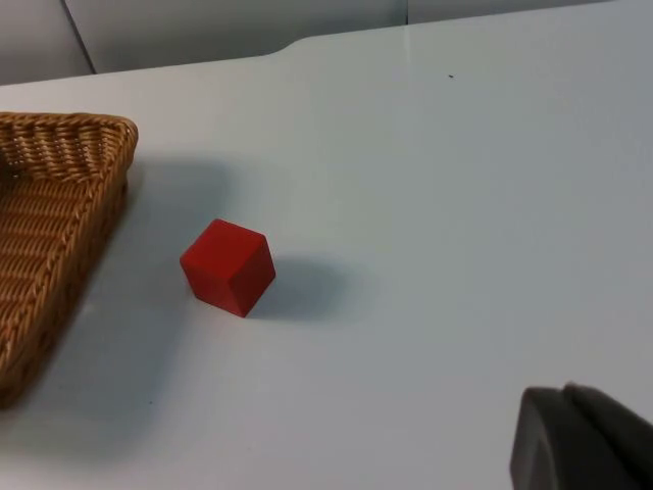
**Question:** From the camera, how far is the spot at (504, 392), in inches?
**Answer:** About 17.1 in

**Question:** Camera distance of the cube at (228, 266), in inches?
**Answer:** About 18.4 in

**Question:** Estimate the distance that separates the basket at (51, 203) and the spot at (504, 392). [inches]
**Answer:** About 17.3 in

**Question:** what is distance of the spot at (613, 327) to the camera
[inches]
**Answer:** About 18.0 in

**Question:** The spot at (93, 144) or the spot at (574, 459): which one is farther away from the camera?
**Answer:** The spot at (93, 144)

**Question:** Work out which of the spot at (128, 278) and the spot at (40, 284) is closer to the camera.
**Answer:** The spot at (40, 284)

**Question:** Can you measure the cube at (228, 266) to the spot at (40, 284), in inches?
**Answer:** About 5.3 in

**Question:** How far from the spot at (128, 278) is the spot at (93, 144), in inches?
**Answer:** About 5.5 in

